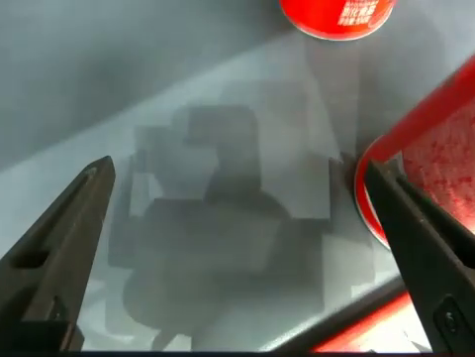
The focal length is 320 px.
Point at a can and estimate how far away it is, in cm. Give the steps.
Pixel: (337, 20)
Endpoints: (290, 20), (385, 20)
Apparent span = 385 - 290 = 95 px
True span ~ 5.3 cm
Distance = focal length * true span / apparent span = 320 * 5.3 / 95 = 17.9 cm
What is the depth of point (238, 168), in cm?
16.8
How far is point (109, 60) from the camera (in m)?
0.191
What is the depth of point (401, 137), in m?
0.124
